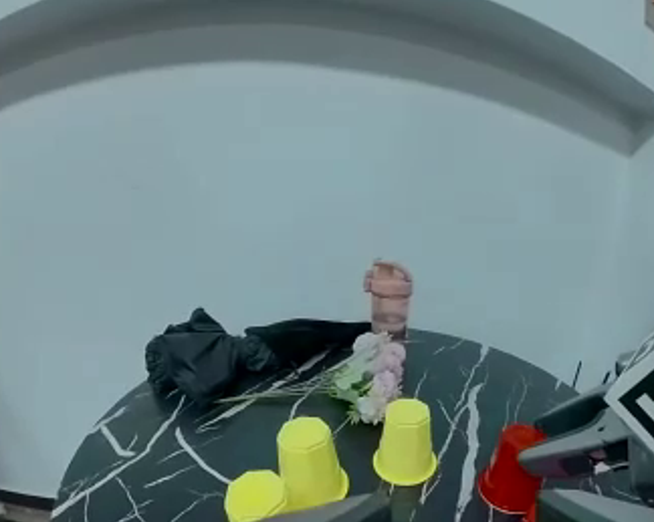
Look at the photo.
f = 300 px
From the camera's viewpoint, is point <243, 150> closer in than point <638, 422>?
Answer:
no
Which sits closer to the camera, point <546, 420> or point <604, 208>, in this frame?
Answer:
point <546, 420>
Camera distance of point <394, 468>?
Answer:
26.8 centimeters
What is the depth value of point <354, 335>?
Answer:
64.9 centimeters
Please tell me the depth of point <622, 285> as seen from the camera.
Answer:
67.3 centimeters
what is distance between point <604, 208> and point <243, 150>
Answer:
101.1 centimeters
